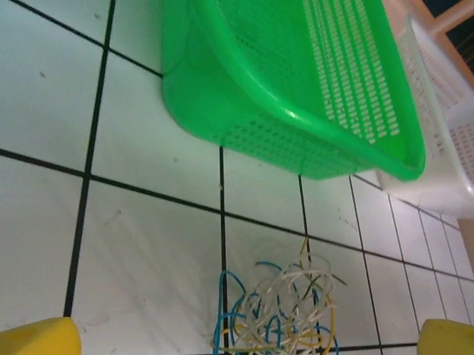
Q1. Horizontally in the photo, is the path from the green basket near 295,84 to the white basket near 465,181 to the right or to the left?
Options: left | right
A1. right

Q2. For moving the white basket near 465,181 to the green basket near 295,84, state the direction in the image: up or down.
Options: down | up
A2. up

